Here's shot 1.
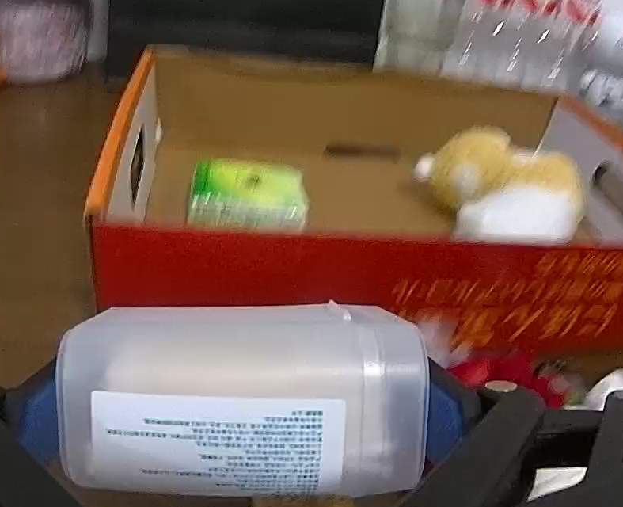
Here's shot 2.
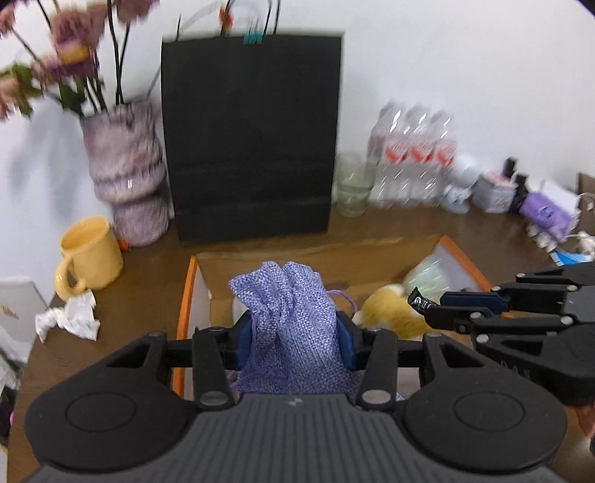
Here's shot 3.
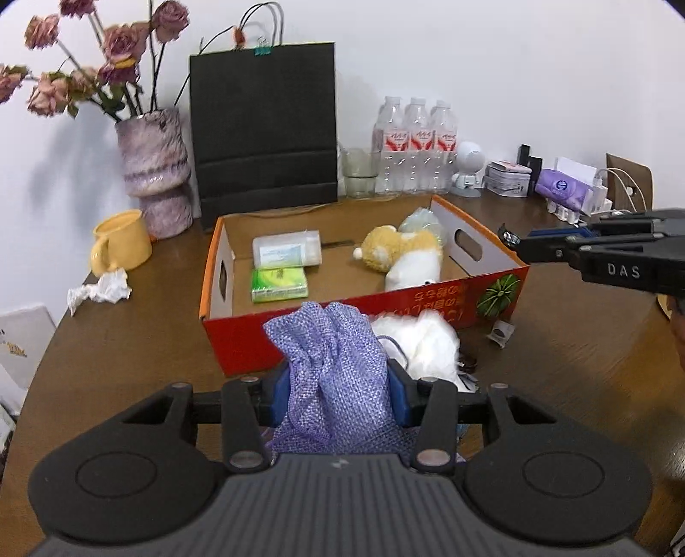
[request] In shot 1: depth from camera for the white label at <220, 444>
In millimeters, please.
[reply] 112 millimetres.
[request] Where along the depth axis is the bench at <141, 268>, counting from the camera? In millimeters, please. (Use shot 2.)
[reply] 396 millimetres.
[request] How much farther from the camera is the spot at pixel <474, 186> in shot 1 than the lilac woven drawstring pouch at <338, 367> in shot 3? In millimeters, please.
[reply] 225 millimetres.
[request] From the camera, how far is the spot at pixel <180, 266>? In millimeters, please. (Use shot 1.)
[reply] 216 millimetres.
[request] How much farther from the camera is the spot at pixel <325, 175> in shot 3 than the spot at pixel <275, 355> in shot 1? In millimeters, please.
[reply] 444 millimetres.
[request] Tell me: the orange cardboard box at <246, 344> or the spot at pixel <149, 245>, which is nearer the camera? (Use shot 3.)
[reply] The orange cardboard box at <246, 344>.
